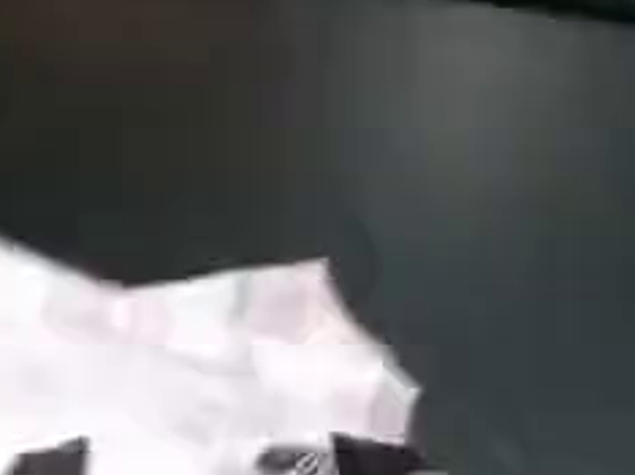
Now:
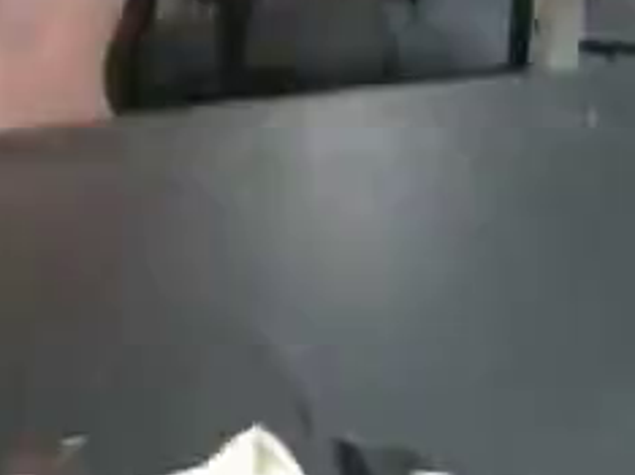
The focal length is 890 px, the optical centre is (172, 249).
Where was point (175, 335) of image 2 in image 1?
[285, 175]
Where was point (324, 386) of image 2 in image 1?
[392, 246]
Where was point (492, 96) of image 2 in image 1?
[617, 46]
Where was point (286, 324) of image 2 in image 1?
[376, 191]
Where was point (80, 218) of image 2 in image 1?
[227, 57]
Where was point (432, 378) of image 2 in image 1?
[479, 264]
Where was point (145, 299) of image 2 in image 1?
[267, 140]
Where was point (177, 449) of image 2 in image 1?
[268, 260]
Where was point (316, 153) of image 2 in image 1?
[443, 55]
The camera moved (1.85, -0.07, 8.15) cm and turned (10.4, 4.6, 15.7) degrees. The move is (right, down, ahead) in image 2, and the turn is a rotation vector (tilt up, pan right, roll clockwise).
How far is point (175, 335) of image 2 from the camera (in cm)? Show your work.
In image 1: (285, 175)
Lens distortion: small
Without the rotation = (285, 175) rotated by (-10.4, -4.6, -15.7) degrees = (212, 317)
Parallax in x = 212 - 175 = 37 px
Pixels from centre = 212 - 172 = 40 px
Depth = (focal length · move right - pixels from centre · move ahead) / parallax = (890 · 1.85 - 40 · 8.15) / 37 = (1646.5 - 326) / 37 = 1320.5 / 37 = 35.7 cm
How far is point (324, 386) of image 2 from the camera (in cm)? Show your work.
In image 1: (392, 246)
Lens distortion: small
Without the rotation = (392, 246) rotated by (-10.4, -4.6, -15.7) degrees = (333, 356)
Parallax in y = 356 - 386 = -30 px
Pixels from centre = 356 - 249 = 107 px
Depth = (focal length · move down - pixels from centre · move ahead) / parallax = (890 · (-0.07) - 107 · 8.15) / (-30) = (-62.3 - 872.05) / (-30) = -934.35 / (-30) = 31.1 cm
